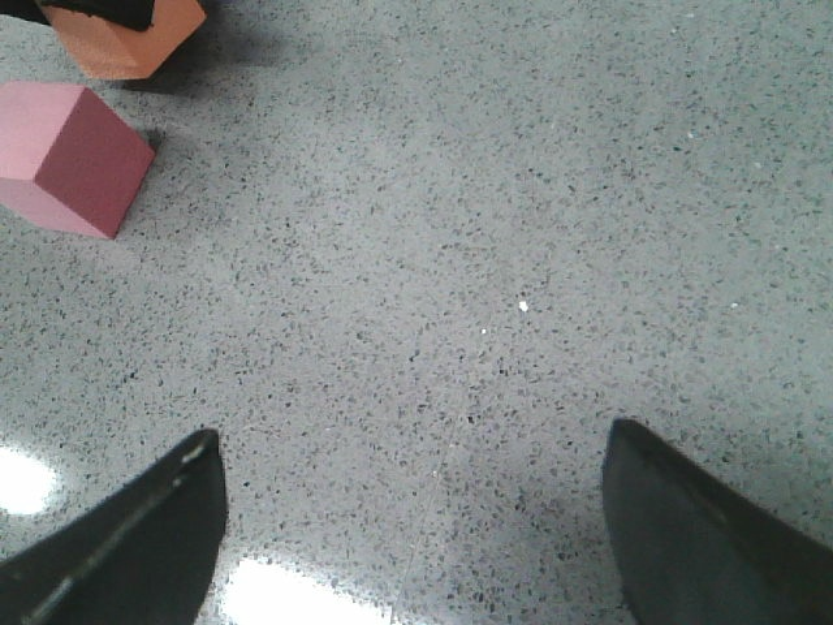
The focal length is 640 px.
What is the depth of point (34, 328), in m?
0.35
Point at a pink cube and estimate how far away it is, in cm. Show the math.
Position in the image: (73, 163)
Endpoints: (71, 230), (78, 85)
Apparent size = sqrt((78 - 71)**2 + (230 - 85)**2) = 145 px
Actual size ~ 8.0 cm
Distance = focal length * actual size / apparent size = 640 * 8.0 / 145 = 35.3 cm
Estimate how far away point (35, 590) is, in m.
0.07
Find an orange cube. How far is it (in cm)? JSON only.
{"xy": [117, 52], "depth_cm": 35.5}
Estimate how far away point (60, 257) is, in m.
0.37
